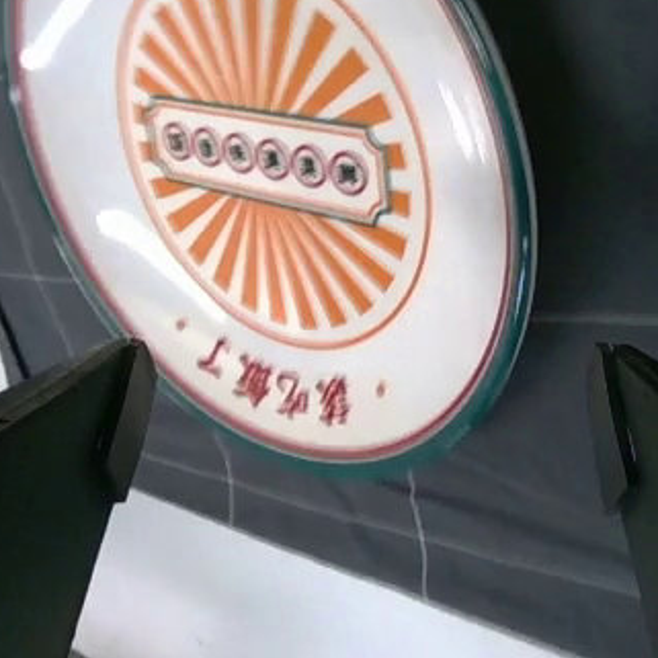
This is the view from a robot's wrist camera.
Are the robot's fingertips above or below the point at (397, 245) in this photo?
Below
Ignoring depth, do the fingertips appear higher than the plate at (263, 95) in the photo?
No
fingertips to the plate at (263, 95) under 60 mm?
No
